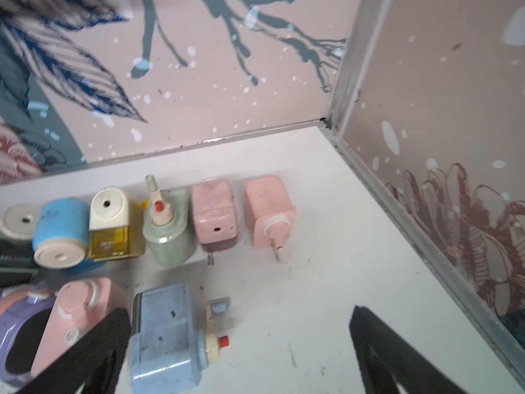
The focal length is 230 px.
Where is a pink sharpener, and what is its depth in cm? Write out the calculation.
Position in the image: (270, 212)
Edge pixels: (270, 175), (270, 245)
Span in the image = 245 - 175 = 70 px
Real span ~ 9.3 cm
Depth = focal length * real span / span in the image = 230 * 9.3 / 70 = 30.6 cm
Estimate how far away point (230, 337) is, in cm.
26.7
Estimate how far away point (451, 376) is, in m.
0.242
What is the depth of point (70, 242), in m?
0.262
